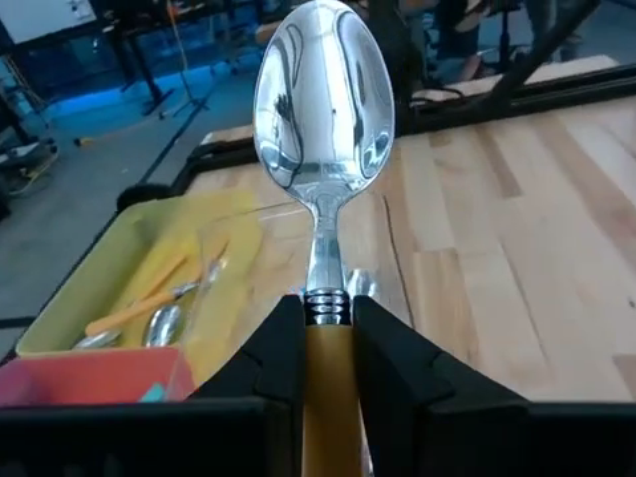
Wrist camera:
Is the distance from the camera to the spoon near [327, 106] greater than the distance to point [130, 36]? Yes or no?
no
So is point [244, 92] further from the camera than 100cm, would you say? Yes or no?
yes
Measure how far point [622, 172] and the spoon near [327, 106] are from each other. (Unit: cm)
49.9cm
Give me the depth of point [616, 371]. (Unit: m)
0.315m
